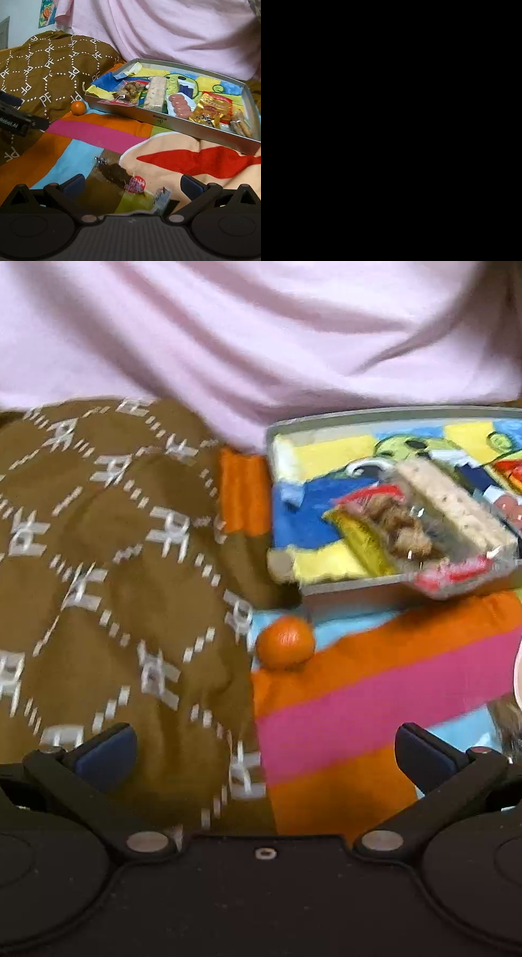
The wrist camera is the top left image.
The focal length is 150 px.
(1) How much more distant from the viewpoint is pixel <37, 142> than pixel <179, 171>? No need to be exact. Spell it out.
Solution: Four centimetres
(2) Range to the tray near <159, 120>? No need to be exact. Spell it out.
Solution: Twenty-four centimetres
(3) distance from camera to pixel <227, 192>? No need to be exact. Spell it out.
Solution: Seven centimetres
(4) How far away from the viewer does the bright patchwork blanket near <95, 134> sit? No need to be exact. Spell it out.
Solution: Twenty-five centimetres
